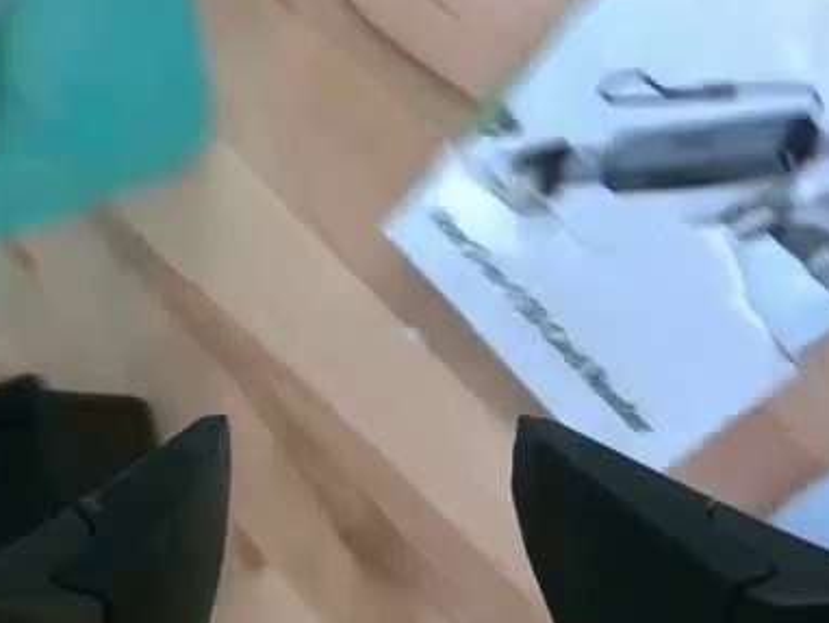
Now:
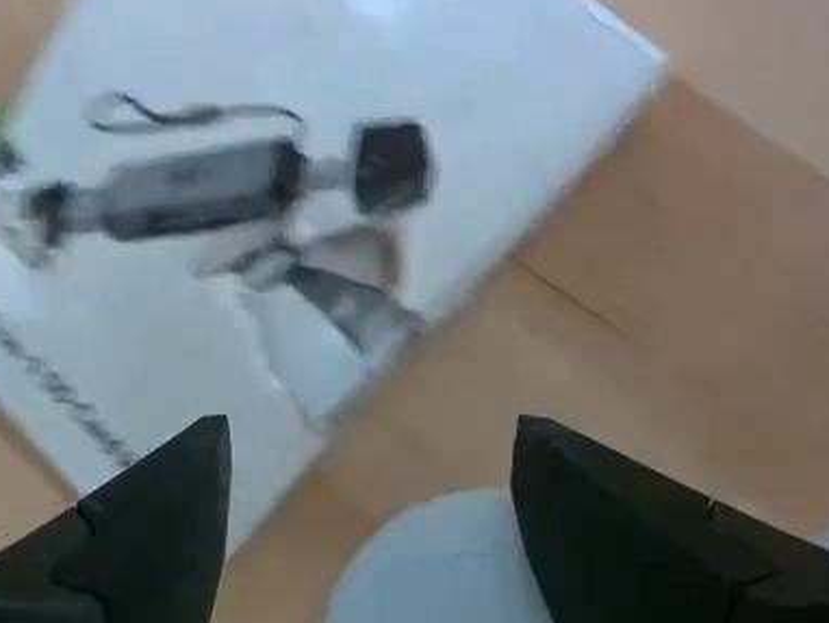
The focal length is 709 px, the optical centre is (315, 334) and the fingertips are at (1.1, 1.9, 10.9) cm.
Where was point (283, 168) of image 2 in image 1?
[794, 136]
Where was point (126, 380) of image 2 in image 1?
[602, 309]
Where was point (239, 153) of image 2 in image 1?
[752, 122]
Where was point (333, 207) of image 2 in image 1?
out of view
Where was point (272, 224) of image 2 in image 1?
[774, 183]
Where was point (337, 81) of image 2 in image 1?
out of view
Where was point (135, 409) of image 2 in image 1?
[606, 333]
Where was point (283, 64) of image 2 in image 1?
[801, 49]
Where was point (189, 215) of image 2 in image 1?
[692, 173]
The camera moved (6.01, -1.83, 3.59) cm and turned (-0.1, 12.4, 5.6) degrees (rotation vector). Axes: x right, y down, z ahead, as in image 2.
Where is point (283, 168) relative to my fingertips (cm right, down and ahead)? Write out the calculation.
In image 1: (794, 136)
Lens distortion: small
With the camera's turn undone = (794, 136) rotated by (0.1, -12.4, -5.6) degrees = (578, 122)
Shift in x = 578 - 283 = 295 px
Pixels from centre = 578 - 315 = 263 px
Depth = (focal length * move right - pixels from centre * move ahead) / shift = (709 * 6.01 - 263 * 3.59) / 295 = (4261.09 - 944.17) / 295 = 3316.92 / 295 = 11.2 cm
Right of the camera = (x - centre x) * depth / focal length = (283 - 315) * 11.2 / 709 = -0.5 cm
Down from the camera = (y - centre y) * depth / focal length = (168 - 334) * 11.2 / 709 = -2.6 cm
Offset = (right, down, depth) - fingertips = (-0.5, -2.6, 11.2) - (1.1, 1.9, 10.9) = (-1.6, -4.5, 0.3) cm
Would the fingertips close on that exact spot? no
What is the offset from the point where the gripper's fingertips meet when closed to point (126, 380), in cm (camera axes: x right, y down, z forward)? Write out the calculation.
In image 1: (602, 309)
Lens distortion: small
With the camera's turn undone = (602, 309) rotated by (0.1, -12.4, -5.6) degrees = (432, 290)
Shift in x = 432 - 126 = 306 px
Pixels from centre = 432 - 315 = 117 px
Depth = (focal length * move right - pixels from centre * move ahead) / shift = (709 * 6.01 - 117 * 3.59) / 306 = (4261.09 - 420.03) / 306 = 3841.06 / 306 = 12.6 cm
Right of the camera = (x - centre x) * depth / focal length = (126 - 315) * 12.6 / 709 = -3.4 cm
Down from the camera = (y - centre y) * depth / focal length = (380 - 334) * 12.6 / 709 = 0.8 cm
Offset = (right, down, depth) - fingertips = (-3.4, 0.8, 12.6) - (1.1, 1.9, 10.9) = (-4.5, -1.1, 1.7) cm
Would the fingertips close on that exact spot? no
